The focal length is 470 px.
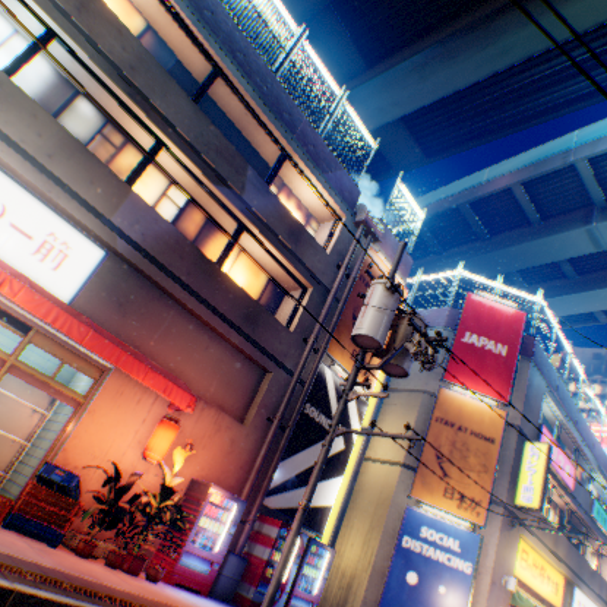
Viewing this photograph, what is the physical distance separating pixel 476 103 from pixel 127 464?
25393 mm

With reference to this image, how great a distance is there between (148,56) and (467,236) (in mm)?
25816

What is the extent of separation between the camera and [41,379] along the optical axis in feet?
29.5

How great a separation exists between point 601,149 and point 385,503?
21.0m

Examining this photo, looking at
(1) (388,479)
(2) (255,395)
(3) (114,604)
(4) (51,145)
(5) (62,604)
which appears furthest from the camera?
(1) (388,479)

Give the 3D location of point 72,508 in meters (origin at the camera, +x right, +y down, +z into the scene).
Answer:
(-3.97, 3.55, 7.95)

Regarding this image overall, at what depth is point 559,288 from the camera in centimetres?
3166

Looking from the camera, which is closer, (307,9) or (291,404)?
(291,404)

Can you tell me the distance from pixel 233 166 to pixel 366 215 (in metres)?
5.03

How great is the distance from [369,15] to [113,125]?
60.5 feet

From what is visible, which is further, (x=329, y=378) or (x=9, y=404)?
(x=329, y=378)

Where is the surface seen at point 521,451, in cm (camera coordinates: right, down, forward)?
(830, 567, 1723)

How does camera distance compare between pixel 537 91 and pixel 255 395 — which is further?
pixel 537 91

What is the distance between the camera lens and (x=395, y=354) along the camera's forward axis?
36.0 feet

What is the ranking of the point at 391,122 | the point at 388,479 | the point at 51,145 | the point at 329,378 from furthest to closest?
the point at 391,122
the point at 388,479
the point at 329,378
the point at 51,145

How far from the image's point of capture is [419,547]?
14748mm

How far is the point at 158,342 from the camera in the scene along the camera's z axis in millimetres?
10829

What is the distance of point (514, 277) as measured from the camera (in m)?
33.3

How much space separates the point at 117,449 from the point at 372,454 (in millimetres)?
10492

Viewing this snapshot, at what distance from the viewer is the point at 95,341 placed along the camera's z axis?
8640mm

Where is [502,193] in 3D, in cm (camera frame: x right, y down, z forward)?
(1216, -657, 2874)

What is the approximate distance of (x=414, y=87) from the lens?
25.1 meters

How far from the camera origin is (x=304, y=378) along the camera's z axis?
13.5m
